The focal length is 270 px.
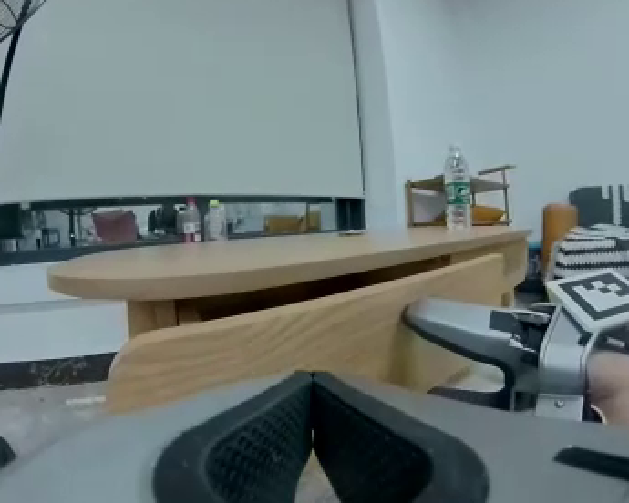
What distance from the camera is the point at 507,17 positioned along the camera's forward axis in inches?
58.10

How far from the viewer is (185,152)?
40.73 inches

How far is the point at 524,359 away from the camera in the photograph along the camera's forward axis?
0.446ft

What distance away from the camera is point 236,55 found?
1103 mm

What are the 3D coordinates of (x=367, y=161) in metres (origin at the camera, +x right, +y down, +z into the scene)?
(0.311, -0.529, 1.546)

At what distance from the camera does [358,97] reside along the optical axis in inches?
59.75

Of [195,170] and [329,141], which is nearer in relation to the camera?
[195,170]

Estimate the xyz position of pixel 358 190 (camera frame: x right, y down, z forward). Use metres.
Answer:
(0.253, -0.352, 1.549)

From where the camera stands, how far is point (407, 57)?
1439mm

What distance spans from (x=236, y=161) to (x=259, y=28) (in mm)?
744

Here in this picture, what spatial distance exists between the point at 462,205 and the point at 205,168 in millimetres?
975

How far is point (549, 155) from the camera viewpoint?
4.978 feet

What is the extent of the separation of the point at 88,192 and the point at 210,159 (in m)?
0.507

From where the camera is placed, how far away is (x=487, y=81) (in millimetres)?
1752

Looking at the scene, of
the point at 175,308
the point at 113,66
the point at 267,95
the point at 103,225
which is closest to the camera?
the point at 175,308

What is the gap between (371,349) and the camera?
0.184 metres

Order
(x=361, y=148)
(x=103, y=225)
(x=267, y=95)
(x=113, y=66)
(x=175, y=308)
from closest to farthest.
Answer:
1. (x=175, y=308)
2. (x=113, y=66)
3. (x=103, y=225)
4. (x=267, y=95)
5. (x=361, y=148)

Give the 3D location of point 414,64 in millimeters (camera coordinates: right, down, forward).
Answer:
(638, -1177, 1472)

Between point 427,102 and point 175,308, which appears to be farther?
point 427,102

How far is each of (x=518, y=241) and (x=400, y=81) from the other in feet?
4.289

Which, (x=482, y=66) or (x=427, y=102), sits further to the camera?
(x=482, y=66)

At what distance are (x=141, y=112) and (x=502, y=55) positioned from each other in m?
2.466

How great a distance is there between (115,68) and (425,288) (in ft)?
4.381
